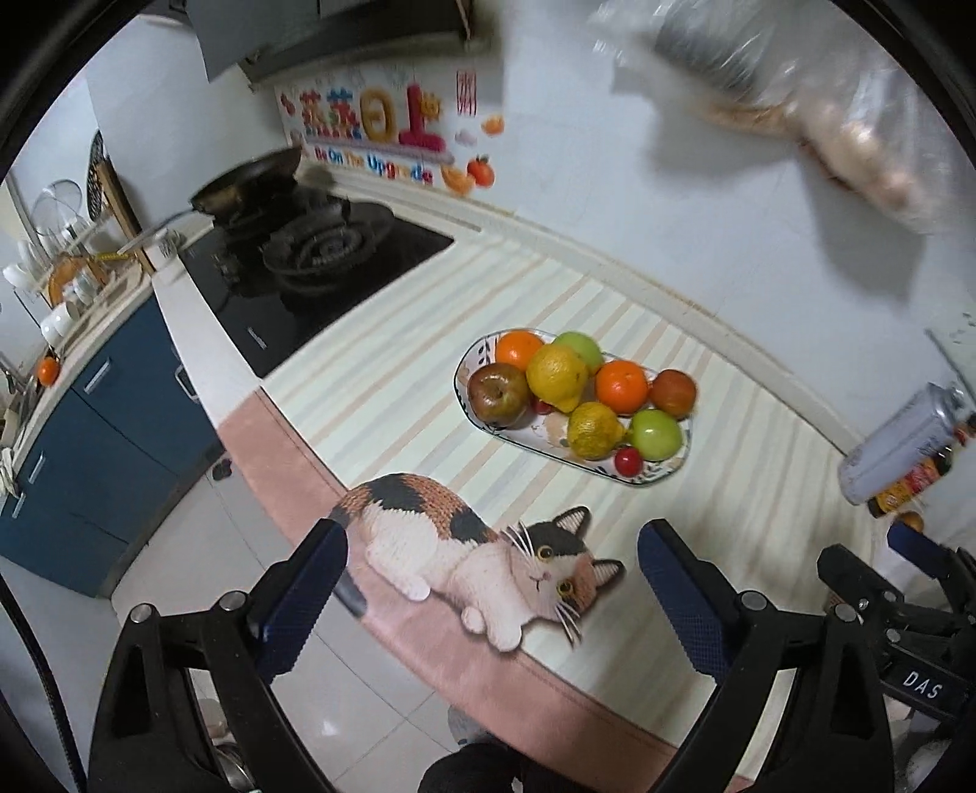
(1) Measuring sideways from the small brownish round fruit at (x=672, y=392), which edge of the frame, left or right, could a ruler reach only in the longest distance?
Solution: left
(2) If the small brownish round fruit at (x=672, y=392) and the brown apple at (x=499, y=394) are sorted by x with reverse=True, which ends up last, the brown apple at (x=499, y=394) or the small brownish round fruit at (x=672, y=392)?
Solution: the brown apple
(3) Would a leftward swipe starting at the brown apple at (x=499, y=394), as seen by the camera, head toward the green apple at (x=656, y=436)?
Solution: no
